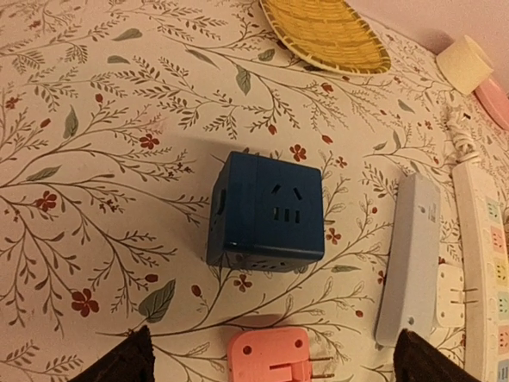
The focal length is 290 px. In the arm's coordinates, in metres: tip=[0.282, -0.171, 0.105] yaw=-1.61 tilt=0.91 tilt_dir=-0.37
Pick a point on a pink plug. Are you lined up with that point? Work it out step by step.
Pink plug: at (271, 380)
Where the gripper would land if lowered straight down: (216, 336)
Offset right in the image ≈ 0.032 m
Offset up in the image ≈ -0.030 m
Image right, in the arm's axes = (cos(yaw), sin(yaw)) = (cos(-1.61), sin(-1.61)) = (-0.039, -0.999)
Image up, in the arm's axes = (-sin(yaw), cos(yaw)) = (0.999, -0.039)
Move = offset right * image right + offset up * image up = 0.032 * (-0.039, -0.999) + (-0.030) * (0.999, -0.039) = (-0.031, -0.031) m
Goal = tip + move = (0.282, -0.171) + (-0.031, -0.031) = (0.251, -0.202) m
Length of the move = sqrt((-0.031)^2 + (-0.031)^2) = 0.044 m
Lined up (within 0.02 m)? 0.044 >= 0.02, so no
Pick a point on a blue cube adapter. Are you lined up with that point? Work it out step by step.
Blue cube adapter: at (267, 211)
Where the gripper would land if lowered straight down: (216, 336)
Offset right in the image ≈ 0.012 m
Offset up in the image ≈ 0.070 m
Image right, in the arm's axes = (cos(yaw), sin(yaw)) = (cos(-1.61), sin(-1.61)) = (-0.039, -0.999)
Image up, in the arm's axes = (-sin(yaw), cos(yaw)) = (0.999, -0.039)
Move = offset right * image right + offset up * image up = 0.012 * (-0.039, -0.999) + 0.070 * (0.999, -0.039) = (0.069, -0.015) m
Goal = tip + move = (0.282, -0.171) + (0.069, -0.015) = (0.351, -0.186) m
Length of the move = sqrt(0.069^2 + (-0.015)^2) = 0.071 m
Lined up (within 0.02 m)? 0.071 >= 0.02, so no
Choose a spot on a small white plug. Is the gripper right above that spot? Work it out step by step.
Small white plug: at (448, 296)
Where the gripper would land if lowered straight down: (216, 336)
Offset right in the image ≈ 0.221 m
Offset up in the image ≈ 0.022 m
Image right, in the arm's axes = (cos(yaw), sin(yaw)) = (cos(-1.61), sin(-1.61)) = (-0.039, -0.999)
Image up, in the arm's axes = (-sin(yaw), cos(yaw)) = (0.999, -0.039)
Move = offset right * image right + offset up * image up = 0.221 * (-0.039, -0.999) + 0.022 * (0.999, -0.039) = (0.013, -0.222) m
Goal = tip + move = (0.282, -0.171) + (0.013, -0.222) = (0.295, -0.393) m
Length of the move = sqrt(0.013^2 + (-0.222)^2) = 0.222 m
Lined up (within 0.02 m)? 0.222 >= 0.02, so no
